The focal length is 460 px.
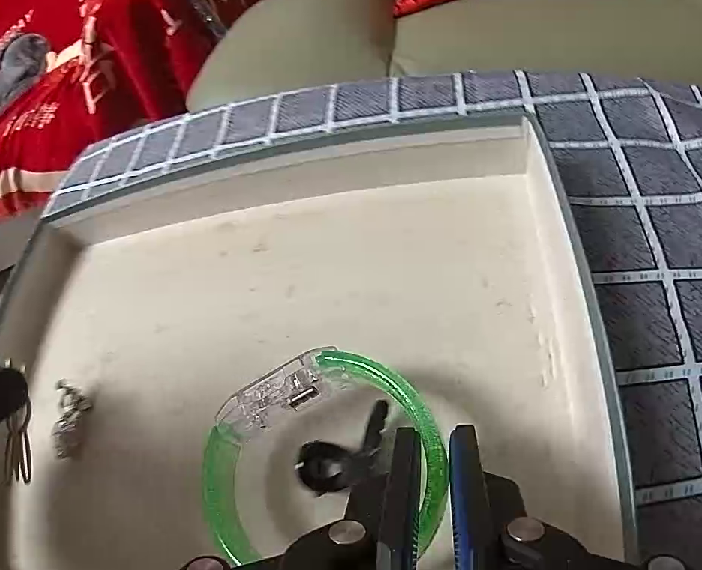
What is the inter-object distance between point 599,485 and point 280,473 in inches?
4.17

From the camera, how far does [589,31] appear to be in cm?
44.5

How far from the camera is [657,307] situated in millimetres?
151

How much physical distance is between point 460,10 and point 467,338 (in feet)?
1.850

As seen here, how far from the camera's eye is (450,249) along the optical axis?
190 millimetres

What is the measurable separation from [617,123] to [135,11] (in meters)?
0.712

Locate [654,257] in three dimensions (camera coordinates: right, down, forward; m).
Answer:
(0.125, -0.014, 0.163)

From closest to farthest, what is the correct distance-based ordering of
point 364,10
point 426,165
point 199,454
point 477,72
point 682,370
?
point 682,370
point 199,454
point 426,165
point 477,72
point 364,10

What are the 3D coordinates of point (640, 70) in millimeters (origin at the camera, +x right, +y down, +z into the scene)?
(306, -250, 398)

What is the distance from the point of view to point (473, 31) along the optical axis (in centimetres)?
50.3

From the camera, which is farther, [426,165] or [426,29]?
[426,29]

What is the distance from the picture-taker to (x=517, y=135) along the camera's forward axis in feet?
0.609

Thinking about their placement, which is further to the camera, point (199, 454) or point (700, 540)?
point (199, 454)

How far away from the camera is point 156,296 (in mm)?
221

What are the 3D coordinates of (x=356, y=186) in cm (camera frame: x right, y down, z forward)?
(0.2, -4.8, 22.0)

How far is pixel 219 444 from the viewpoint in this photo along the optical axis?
5.71 inches

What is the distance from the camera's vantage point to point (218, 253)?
0.736ft

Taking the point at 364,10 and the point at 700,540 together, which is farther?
the point at 364,10

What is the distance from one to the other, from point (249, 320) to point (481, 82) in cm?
19.7

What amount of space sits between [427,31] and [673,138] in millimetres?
433

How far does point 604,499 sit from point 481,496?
54mm

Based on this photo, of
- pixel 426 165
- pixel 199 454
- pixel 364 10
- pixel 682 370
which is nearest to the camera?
pixel 682 370

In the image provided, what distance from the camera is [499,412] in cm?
14.6
